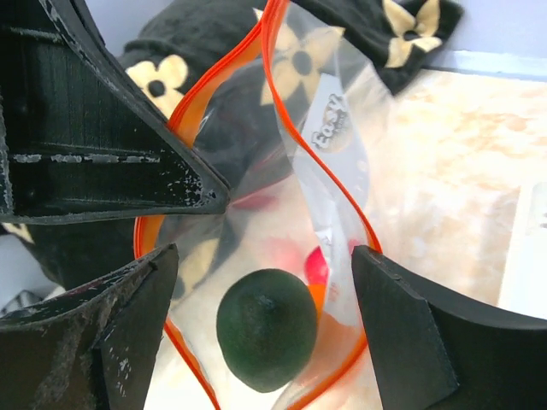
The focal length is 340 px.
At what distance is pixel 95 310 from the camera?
0.264 feet

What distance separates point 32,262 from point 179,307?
1.158ft

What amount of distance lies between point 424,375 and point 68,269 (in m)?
0.41

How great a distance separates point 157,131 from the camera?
128 millimetres

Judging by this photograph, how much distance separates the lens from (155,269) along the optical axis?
123 mm

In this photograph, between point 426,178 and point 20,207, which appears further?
point 426,178

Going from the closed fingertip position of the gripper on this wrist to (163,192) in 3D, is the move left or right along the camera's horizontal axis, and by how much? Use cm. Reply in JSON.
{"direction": "left", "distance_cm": 4.2}

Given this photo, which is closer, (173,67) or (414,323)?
(414,323)

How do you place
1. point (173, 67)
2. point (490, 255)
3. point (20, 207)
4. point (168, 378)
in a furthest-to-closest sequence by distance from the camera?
1. point (173, 67)
2. point (168, 378)
3. point (490, 255)
4. point (20, 207)

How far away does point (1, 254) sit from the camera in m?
0.57

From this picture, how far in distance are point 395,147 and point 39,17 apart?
1.428ft

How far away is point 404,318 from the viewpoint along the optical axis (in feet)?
0.31

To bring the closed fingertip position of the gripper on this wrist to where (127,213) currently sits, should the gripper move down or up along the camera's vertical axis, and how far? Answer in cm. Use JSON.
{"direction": "up", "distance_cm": 1.8}

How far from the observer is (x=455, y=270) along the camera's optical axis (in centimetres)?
33.4

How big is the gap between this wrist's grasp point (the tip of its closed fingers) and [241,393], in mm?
263

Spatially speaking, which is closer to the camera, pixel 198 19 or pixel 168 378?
pixel 168 378

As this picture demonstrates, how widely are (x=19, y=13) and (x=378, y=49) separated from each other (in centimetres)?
49.4

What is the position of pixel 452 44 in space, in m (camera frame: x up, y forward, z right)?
(0.257, 0.522, 0.282)

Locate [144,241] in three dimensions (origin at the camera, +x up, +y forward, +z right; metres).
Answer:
(-0.015, 0.154, -0.059)

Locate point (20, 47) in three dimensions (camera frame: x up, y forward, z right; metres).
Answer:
(0.051, 0.105, -0.080)

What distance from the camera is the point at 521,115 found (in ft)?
1.35

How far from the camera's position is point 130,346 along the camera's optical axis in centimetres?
10.0

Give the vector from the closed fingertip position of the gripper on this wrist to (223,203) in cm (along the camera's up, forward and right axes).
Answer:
(2.2, 0.0, -1.8)

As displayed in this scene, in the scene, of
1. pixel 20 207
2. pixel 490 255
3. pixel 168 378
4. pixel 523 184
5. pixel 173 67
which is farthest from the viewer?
pixel 173 67

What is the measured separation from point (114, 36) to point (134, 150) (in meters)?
0.54

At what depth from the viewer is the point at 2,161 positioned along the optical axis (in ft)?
0.35

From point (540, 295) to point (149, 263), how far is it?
1.090 feet
